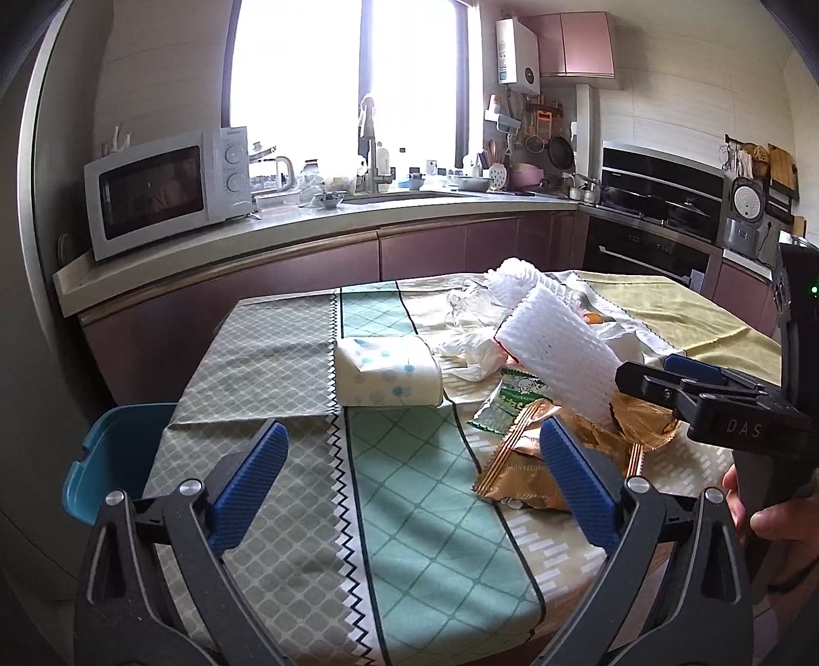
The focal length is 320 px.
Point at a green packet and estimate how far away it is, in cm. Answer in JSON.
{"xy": [503, 404], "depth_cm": 23.0}
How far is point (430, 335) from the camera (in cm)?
35.5
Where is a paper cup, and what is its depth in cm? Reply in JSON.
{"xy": [386, 373], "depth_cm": 22.5}
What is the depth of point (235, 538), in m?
0.064
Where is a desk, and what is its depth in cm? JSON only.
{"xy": [265, 358], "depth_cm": 30.4}
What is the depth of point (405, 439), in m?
0.220
